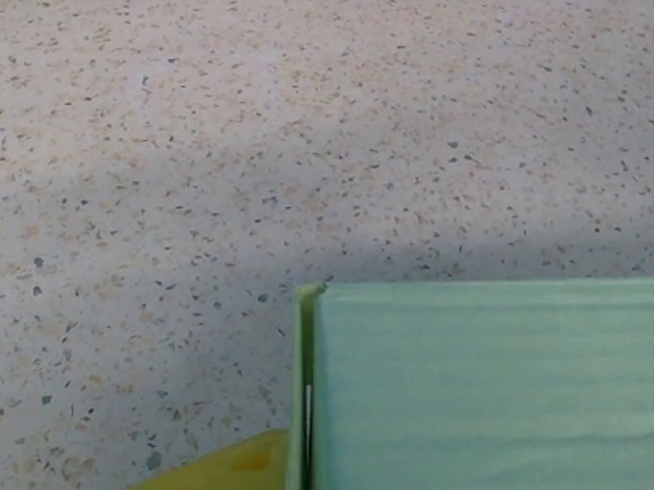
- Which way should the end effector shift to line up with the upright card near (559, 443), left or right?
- Right.
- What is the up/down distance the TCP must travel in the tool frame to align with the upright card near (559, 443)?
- 31 mm up.
